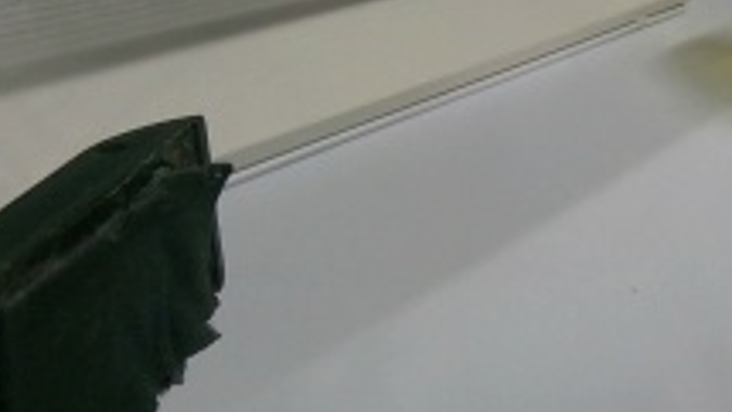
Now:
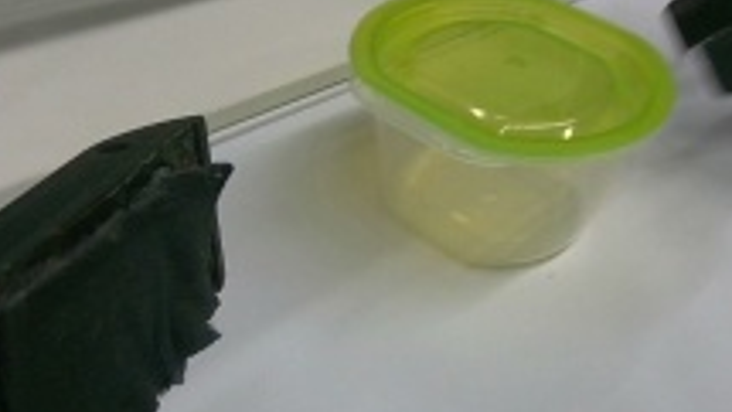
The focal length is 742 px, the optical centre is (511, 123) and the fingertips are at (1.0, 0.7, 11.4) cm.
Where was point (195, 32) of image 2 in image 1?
[295, 49]
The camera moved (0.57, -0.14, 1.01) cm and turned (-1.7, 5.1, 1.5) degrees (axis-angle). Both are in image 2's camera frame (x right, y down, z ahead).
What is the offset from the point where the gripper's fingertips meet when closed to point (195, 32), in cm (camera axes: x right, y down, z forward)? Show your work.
Match in image 1: (295, 49)
Lens distortion: small
With the camera's turn undone = (295, 49) rotated by (1.7, -5.1, -1.5) degrees = (218, 31)
Shift in x = 218 - 195 = 23 px
Pixels from centre = 218 - 511 = -293 px
Depth = (focal length * move right - pixels from centre * move ahead) / shift = (742 * 0.57 - (-293) * 1.01) / 23 = (422.94 - (-295.93)) / 23 = 718.87 / 23 = 31.3 cm
Right of the camera = (x - centre x) * depth / focal length = (195 - 511) * 31.3 / 742 = -13.3 cm
Down from the camera = (y - centre y) * depth / focal length = (32 - 123) * 31.3 / 742 = -3.8 cm
Offset = (right, down, depth) - fingertips = (-13.3, -3.8, 31.3) - (1.0, 0.7, 11.4) = (-14.3, -4.5, 19.9) cm
Between the fingers? no
